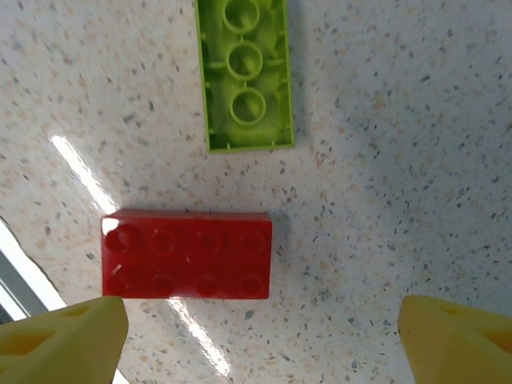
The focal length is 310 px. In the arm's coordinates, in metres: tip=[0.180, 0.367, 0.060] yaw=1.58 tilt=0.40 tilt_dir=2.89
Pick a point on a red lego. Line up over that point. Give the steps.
Red lego: at (161, 255)
Where the gripper would land: (253, 280)
Gap right in the image ≈ -0.035 m
Gap up in the image ≈ 0.011 m
Image right, in the arm's axes = (cos(yaw), sin(yaw)) = (cos(1.58), sin(1.58)) = (-0.009, 1.000)
Image up, in the arm's axes = (-sin(yaw), cos(yaw)) = (-1.000, -0.009)
Move = gap right × image right + gap up × image up = -0.035 × (-0.009, 1.000) + 0.011 × (-1.000, -0.009) = (-0.011, -0.035) m
Goal = tip + move = (0.180, 0.367) + (-0.011, -0.035) = (0.169, 0.332) m
Length of the move = √((-0.011)² + (-0.035)²) = 0.037 m
Lined up to begin with (within 0.02 m)? 0.037 ≥ 0.02, so no
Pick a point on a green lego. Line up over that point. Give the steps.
Green lego: at (242, 34)
Where the gripper would land: (253, 280)
Gap right in the image ≈ -0.003 m
Gap up in the image ≈ 0.090 m
Image right, in the arm's axes = (cos(yaw), sin(yaw)) = (cos(1.58), sin(1.58)) = (-0.009, 1.000)
Image up, in the arm's axes = (-sin(yaw), cos(yaw)) = (-1.000, -0.009)
Move = gap right × image right + gap up × image up = -0.003 × (-0.009, 1.000) + 0.090 × (-1.000, -0.009) = (-0.090, -0.004) m
Goal = tip + move = (0.180, 0.367) + (-0.090, -0.004) = (0.090, 0.363) m
Length of the move = √((-0.090)² + (-0.004)²) = 0.090 m
Lined up to begin with (within 0.02 m)? 0.090 ≥ 0.02, so no
